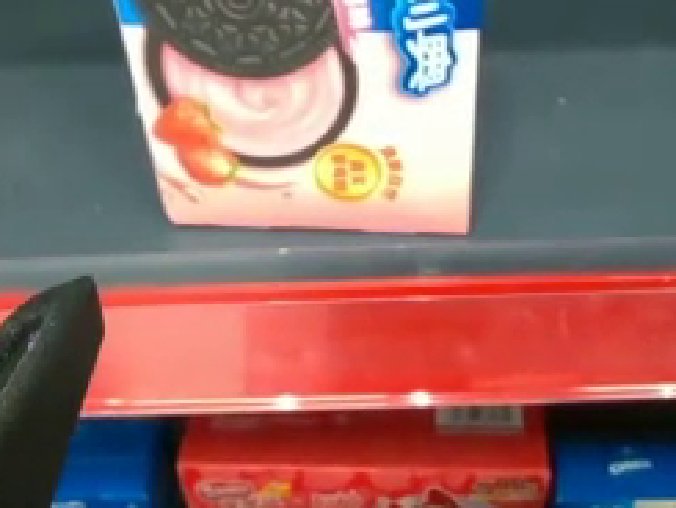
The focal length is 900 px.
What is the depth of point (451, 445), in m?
0.506
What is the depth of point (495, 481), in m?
0.501
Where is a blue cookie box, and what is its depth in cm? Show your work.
Position in the image: (282, 28)
Edge pixels: (125, 48), (478, 48)
Size in pixels = 478 − 125 = 353 px
Physical size ≈ 8.8 cm
Depth = focal length × physical size ÷ size in pixels = 900 × 8.8 ÷ 353 = 22.4 cm
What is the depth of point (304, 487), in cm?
50.4
